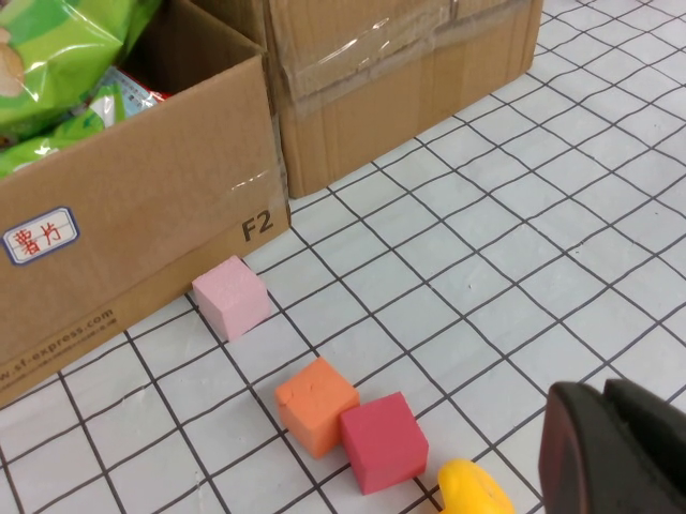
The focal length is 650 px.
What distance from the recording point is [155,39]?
1.731 ft

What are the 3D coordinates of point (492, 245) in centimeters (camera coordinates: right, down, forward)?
(11.4, -1.5, 48.2)

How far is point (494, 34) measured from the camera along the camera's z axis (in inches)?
21.66

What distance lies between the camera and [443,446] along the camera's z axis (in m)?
0.379

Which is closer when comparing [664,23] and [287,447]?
[287,447]

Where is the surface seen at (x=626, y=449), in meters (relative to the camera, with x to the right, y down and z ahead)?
(0.038, 0.024, 0.086)

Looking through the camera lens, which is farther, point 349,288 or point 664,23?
point 664,23

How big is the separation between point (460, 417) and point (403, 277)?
0.117 meters

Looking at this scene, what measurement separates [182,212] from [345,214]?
145 millimetres

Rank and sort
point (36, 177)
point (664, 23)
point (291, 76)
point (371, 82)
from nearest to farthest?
point (36, 177) → point (291, 76) → point (371, 82) → point (664, 23)

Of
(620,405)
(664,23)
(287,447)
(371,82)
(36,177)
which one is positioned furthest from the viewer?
(664,23)

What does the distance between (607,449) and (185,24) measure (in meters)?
0.461

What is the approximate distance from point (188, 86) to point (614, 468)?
1.622ft

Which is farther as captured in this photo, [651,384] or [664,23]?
[664,23]

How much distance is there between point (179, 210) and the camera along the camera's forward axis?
418mm

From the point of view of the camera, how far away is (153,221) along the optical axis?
1.338 feet

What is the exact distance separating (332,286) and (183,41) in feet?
0.709

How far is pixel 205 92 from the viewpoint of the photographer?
381mm

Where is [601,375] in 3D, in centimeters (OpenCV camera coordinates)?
(16.2, 6.8, 40.2)

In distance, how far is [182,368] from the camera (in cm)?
43.5

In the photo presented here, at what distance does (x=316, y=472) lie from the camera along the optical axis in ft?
1.233

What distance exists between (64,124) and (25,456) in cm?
20.4

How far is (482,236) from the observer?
49.0 cm
